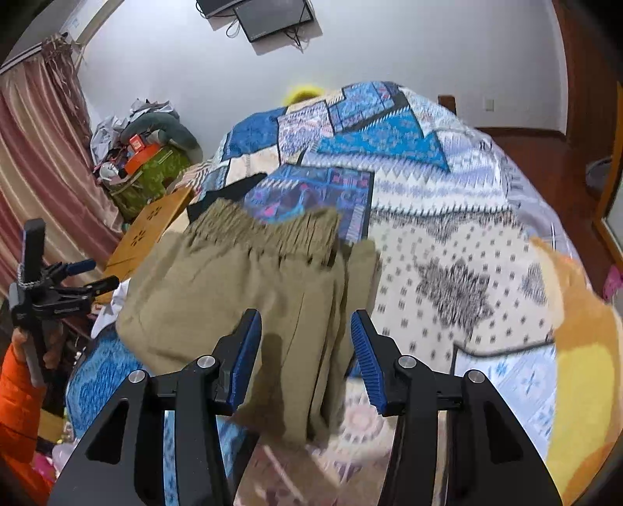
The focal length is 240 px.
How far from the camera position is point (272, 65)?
1.104 m

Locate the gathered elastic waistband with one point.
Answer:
(269, 230)

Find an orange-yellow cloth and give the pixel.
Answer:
(576, 343)

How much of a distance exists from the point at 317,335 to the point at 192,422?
0.093 meters

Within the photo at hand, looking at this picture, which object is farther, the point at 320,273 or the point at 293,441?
the point at 320,273

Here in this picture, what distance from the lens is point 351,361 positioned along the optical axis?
0.144m

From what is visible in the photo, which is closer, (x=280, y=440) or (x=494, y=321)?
(x=280, y=440)

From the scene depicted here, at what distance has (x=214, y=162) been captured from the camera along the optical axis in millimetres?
734

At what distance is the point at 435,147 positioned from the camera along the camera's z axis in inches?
15.16

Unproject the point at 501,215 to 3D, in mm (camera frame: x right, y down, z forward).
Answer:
(273, -58, 247)

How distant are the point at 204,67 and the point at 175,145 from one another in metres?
0.612

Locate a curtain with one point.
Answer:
[42,164]

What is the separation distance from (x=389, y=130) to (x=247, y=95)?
1216mm

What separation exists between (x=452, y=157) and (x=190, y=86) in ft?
5.441

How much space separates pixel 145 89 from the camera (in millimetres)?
1157

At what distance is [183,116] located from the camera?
53.93 inches

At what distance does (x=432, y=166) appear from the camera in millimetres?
351

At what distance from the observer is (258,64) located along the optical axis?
1.101 metres

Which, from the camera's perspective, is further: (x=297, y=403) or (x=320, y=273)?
(x=320, y=273)

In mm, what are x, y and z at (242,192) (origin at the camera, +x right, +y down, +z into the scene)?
(-156, -165, 577)
